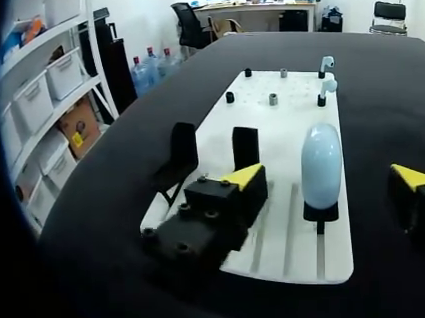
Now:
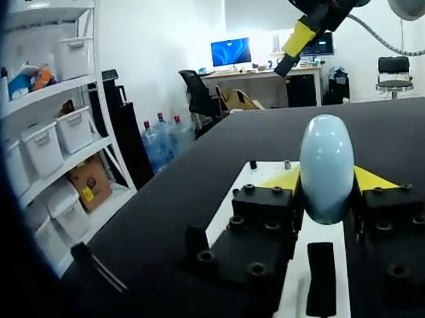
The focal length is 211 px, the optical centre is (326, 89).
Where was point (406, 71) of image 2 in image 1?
[401, 19]
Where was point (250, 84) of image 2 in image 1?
[243, 16]
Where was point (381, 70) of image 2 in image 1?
[377, 14]
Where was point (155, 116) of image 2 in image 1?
[145, 51]
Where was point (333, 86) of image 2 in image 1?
[326, 24]
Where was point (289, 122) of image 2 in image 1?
[285, 42]
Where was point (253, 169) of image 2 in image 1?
[247, 77]
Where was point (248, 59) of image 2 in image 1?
out of view
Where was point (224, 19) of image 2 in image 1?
out of view
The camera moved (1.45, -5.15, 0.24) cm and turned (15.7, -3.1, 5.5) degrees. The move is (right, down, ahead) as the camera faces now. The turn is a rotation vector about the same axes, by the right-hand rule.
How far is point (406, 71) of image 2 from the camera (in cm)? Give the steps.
In image 1: (401, 19)
Lens distortion: too large to triangulate
Estimated depth ≈ 191.9 cm
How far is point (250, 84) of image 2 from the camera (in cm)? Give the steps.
In image 1: (243, 16)
Lens distortion: too large to triangulate
Estimated depth ≈ 270.8 cm
